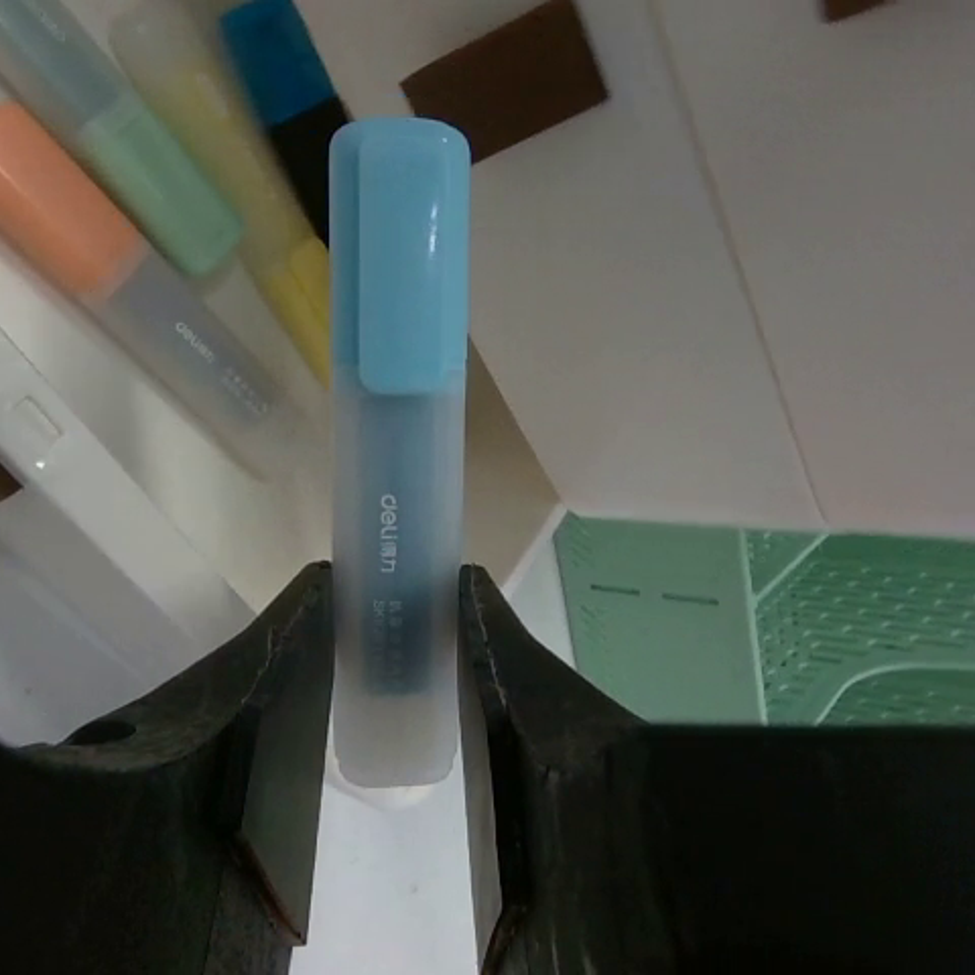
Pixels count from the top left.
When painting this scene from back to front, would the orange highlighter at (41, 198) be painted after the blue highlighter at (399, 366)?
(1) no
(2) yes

1

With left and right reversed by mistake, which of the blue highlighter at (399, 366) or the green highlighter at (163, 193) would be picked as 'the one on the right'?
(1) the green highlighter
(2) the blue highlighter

1

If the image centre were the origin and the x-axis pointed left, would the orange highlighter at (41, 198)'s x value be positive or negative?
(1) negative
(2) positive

2

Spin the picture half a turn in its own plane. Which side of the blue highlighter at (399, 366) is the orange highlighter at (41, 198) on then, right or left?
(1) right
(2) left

1

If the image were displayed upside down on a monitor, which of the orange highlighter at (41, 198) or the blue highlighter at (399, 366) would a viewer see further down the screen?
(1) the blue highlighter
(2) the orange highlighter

2

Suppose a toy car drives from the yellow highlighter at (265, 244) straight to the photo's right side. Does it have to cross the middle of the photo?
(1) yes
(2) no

1

